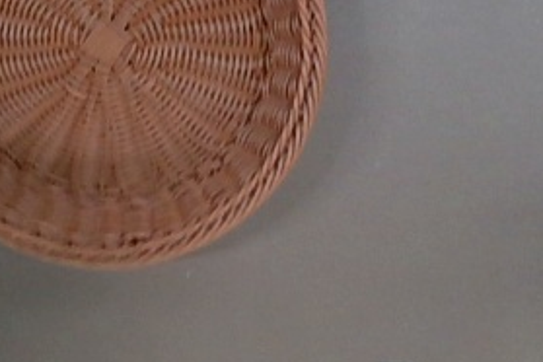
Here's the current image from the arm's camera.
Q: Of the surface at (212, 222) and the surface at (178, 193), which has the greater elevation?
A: It's the surface at (212, 222).
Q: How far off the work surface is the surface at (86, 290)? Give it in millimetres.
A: Its height is 0 mm.
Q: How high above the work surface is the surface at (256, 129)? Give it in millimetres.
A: It's 28 mm up.
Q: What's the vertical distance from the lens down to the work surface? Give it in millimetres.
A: It's 538 mm up.
